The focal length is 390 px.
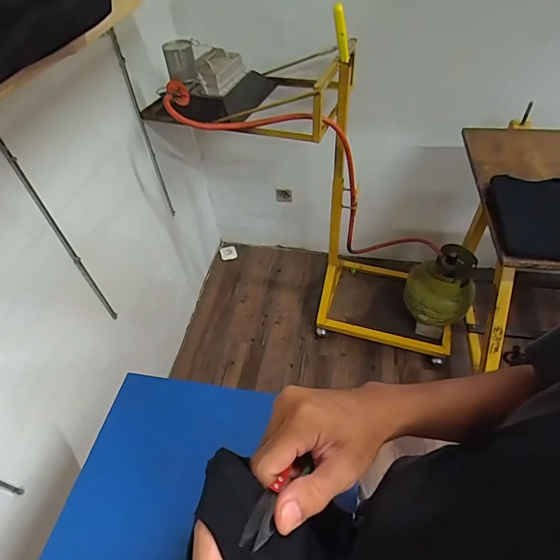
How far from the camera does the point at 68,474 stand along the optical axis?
106.7 centimetres

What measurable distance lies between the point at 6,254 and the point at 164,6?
3.231 feet

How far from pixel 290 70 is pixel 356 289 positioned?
0.951 metres

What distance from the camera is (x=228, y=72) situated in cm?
121.7

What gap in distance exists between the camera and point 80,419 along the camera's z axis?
3.695 ft

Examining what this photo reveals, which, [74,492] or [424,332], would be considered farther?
[424,332]

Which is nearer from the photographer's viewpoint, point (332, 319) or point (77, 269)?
point (77, 269)

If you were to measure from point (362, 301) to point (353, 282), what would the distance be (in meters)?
0.168

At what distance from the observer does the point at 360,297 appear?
1.751 meters

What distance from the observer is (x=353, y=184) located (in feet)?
4.453

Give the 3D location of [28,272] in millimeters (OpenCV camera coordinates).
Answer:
(-592, -18, 916)

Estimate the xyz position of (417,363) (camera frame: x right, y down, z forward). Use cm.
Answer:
(58.1, 35.3, 164.7)

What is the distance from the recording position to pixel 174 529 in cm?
79.1

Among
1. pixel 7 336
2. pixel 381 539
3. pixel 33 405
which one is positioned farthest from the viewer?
pixel 33 405

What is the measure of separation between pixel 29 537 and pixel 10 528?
7.2cm

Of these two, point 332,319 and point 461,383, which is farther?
point 332,319

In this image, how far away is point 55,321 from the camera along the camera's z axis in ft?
3.369

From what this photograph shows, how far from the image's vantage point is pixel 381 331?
1688 mm

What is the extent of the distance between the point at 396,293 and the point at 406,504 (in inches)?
56.34

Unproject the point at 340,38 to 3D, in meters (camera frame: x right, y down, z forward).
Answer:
(0.165, -0.659, 1.063)

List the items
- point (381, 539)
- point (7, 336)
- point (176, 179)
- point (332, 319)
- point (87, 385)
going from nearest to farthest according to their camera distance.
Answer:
1. point (381, 539)
2. point (7, 336)
3. point (87, 385)
4. point (176, 179)
5. point (332, 319)

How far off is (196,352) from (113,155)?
34.87 inches

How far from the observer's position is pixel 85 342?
1.130m
